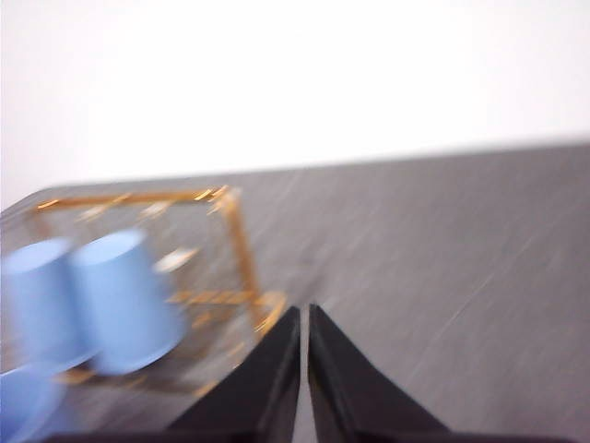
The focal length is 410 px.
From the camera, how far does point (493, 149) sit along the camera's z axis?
723mm

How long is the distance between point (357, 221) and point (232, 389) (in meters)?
0.541

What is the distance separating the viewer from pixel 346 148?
2.582ft

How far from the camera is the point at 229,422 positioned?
0.226 ft

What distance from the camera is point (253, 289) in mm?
407

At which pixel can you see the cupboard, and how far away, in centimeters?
[241, 244], 38.3 centimeters

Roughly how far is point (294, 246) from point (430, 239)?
183mm

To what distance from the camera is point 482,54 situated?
65.6 centimetres

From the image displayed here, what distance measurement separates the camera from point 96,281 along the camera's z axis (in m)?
0.363

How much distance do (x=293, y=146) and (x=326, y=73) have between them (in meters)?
0.152

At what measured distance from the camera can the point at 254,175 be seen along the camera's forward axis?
0.836 metres

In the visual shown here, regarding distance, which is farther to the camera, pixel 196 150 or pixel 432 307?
pixel 196 150

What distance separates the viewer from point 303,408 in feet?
1.188

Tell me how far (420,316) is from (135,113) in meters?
0.718

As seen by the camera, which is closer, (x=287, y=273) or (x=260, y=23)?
(x=287, y=273)

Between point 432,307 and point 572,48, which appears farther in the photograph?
point 572,48

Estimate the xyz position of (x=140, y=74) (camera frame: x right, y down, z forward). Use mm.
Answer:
(-319, -288, 823)

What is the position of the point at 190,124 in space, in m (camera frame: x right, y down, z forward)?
(-0.228, -0.196, 0.849)
